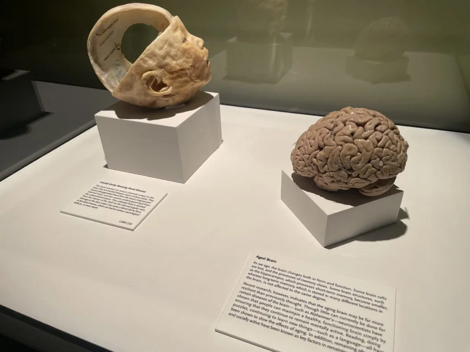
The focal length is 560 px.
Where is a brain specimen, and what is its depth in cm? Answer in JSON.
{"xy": [351, 152], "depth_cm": 76.1}
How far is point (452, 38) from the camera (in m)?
1.067
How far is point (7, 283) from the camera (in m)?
0.798
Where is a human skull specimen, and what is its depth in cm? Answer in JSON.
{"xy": [155, 62], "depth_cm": 90.5}
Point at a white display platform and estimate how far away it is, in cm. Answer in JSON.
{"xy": [160, 137], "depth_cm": 94.5}
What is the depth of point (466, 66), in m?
1.085
